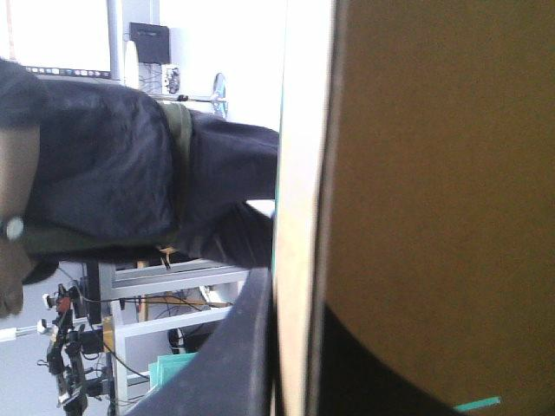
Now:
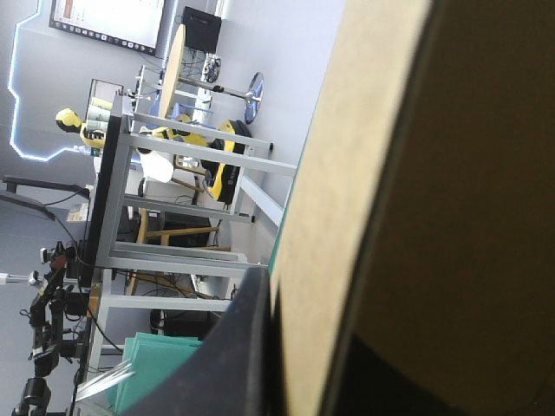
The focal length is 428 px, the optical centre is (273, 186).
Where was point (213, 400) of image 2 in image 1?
on the gripper
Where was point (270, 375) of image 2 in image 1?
on the gripper
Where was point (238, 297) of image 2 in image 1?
on the gripper
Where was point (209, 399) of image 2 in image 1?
on the gripper
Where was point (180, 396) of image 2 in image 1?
on the gripper
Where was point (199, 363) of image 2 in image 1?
on the gripper
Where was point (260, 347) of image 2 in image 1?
on the gripper
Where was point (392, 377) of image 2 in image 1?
on the gripper
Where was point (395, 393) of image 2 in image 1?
on the gripper
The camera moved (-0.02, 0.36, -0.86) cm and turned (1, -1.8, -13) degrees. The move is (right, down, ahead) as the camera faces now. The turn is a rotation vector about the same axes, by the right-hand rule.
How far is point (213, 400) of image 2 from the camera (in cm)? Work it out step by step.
Same point in image 1: it moves with the camera, so can't triangulate
Estimated depth ≈ 6.2 cm
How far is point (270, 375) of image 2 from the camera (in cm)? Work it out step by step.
Same point in image 1: it moves with the camera, so can't triangulate
Estimated depth ≈ 8.5 cm
